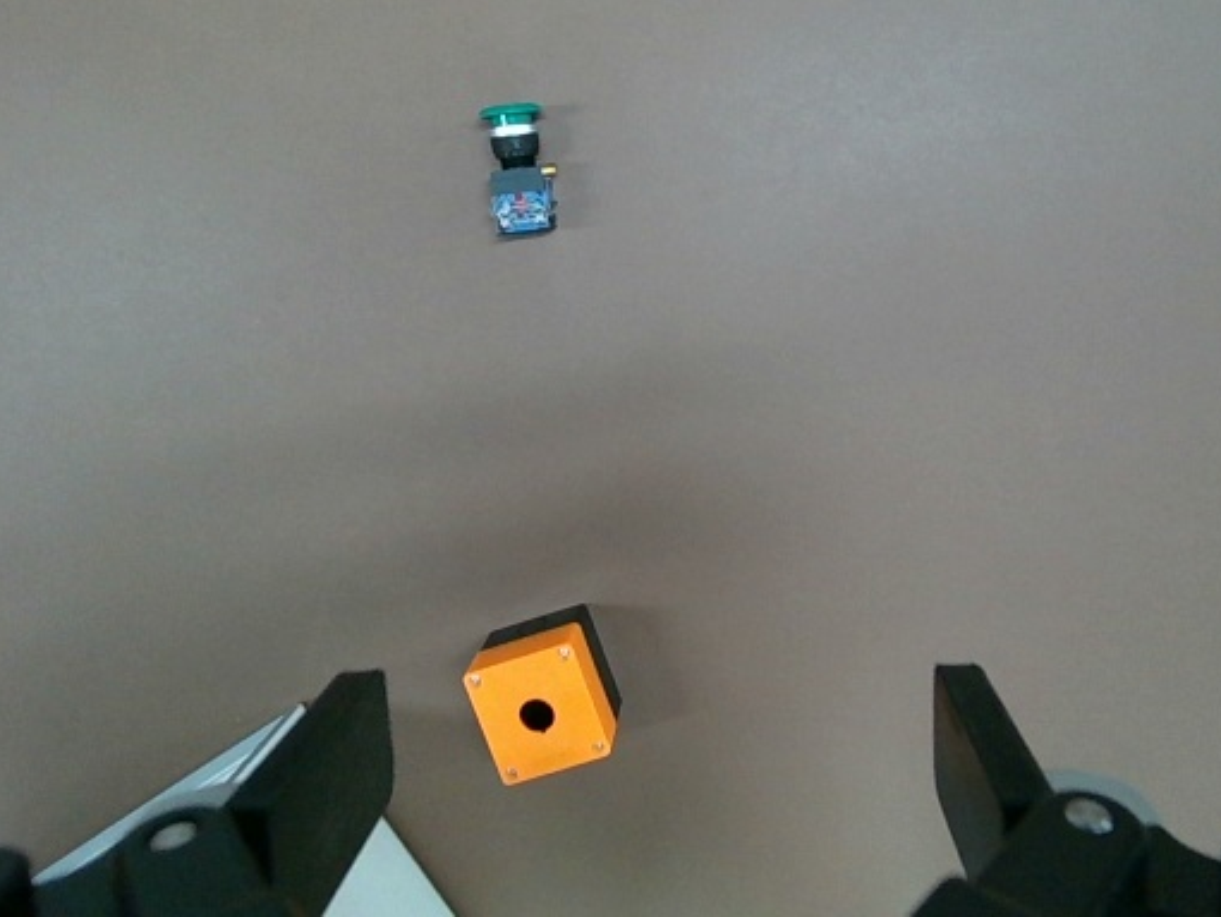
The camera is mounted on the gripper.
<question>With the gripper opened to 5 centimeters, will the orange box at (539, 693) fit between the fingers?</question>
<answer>No.</answer>
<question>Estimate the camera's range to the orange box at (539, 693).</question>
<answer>About 57.0 centimeters.</answer>
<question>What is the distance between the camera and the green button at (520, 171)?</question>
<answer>About 56.1 centimeters.</answer>
